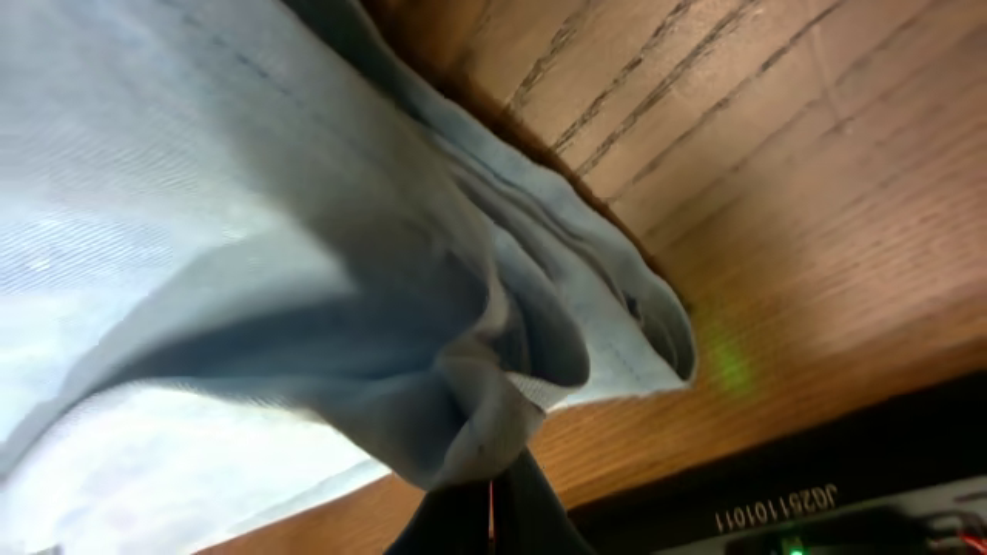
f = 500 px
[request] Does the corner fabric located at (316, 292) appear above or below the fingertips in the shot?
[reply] The corner fabric located at (316, 292) appears above the fingertips in the shot.
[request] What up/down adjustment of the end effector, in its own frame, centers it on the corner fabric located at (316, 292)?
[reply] In the wrist view, the vertical jog that puts the tool tip in line with the corner fabric is 2.3cm up.
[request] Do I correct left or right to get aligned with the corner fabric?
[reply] To grasp the corner fabric, the jaws have to slide left.
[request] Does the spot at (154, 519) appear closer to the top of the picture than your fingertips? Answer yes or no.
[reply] No.
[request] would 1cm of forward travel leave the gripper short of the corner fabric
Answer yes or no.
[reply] yes
